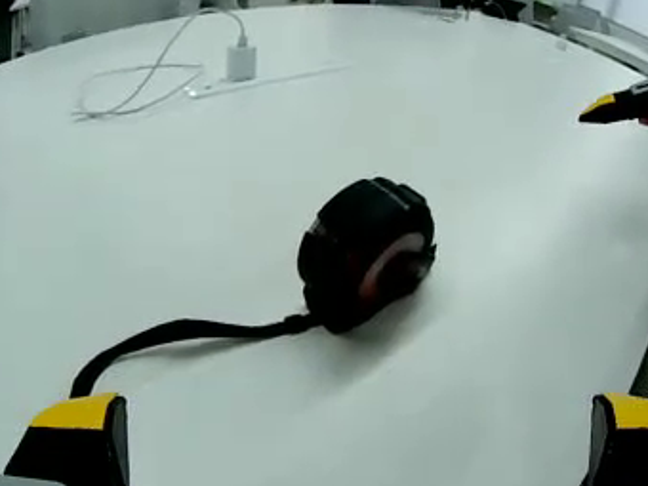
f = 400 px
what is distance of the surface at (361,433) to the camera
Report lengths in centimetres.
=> 20.4 centimetres
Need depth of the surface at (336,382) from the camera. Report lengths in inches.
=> 9.0 inches
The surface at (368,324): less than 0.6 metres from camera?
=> Yep
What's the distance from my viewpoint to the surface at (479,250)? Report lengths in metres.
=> 0.322 metres
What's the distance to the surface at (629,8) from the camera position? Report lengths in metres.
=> 3.371 metres
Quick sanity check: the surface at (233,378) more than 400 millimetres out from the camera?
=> Nope
